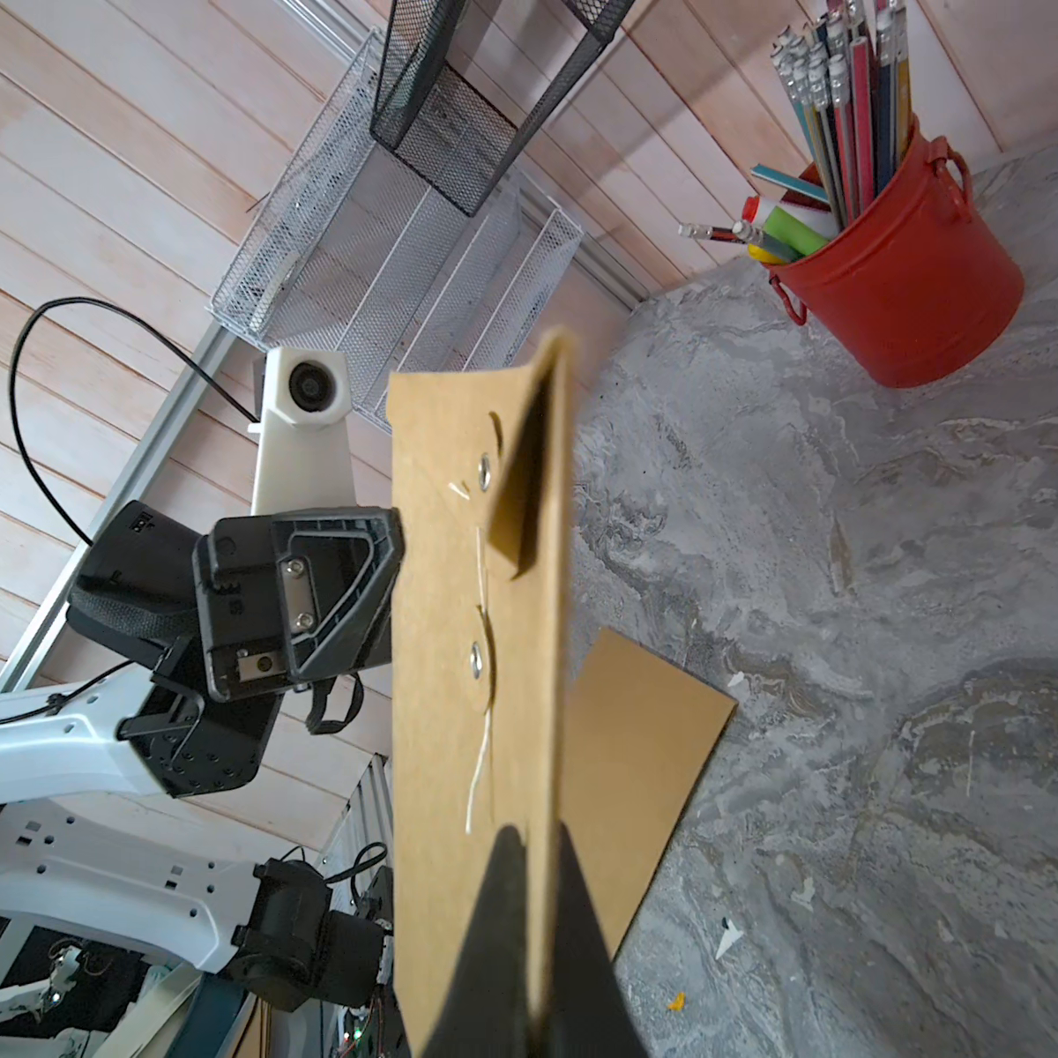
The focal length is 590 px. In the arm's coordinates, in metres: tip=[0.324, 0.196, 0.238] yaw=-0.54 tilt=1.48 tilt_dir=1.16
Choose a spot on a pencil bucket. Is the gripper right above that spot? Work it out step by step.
Pencil bucket: at (913, 284)
Spot straight below the gripper: right of the picture
Error right in the picture ≈ 0.130 m (measured in the arm's xy plane; from this camera angle, the point appears left of the landing spot)
Error up in the picture ≈ 0.288 m
Picture right, in the arm's axes = (cos(yaw), sin(yaw)) = (cos(-0.54), sin(-0.54)) = (0.858, -0.514)
Picture up, in the arm's axes = (-sin(yaw), cos(yaw)) = (0.514, 0.858)
Move = error right * picture right + error up * picture up = 0.130 * (0.858, -0.514) + 0.288 * (0.514, 0.858) = (0.260, 0.180) m
Target = tip + move = (0.324, 0.196) + (0.260, 0.180) = (0.584, 0.376) m
Length of the move = sqrt(0.260^2 + 0.180^2) = 0.316 m
Lined up (within 0.02 m)? 0.316 >= 0.02, so no
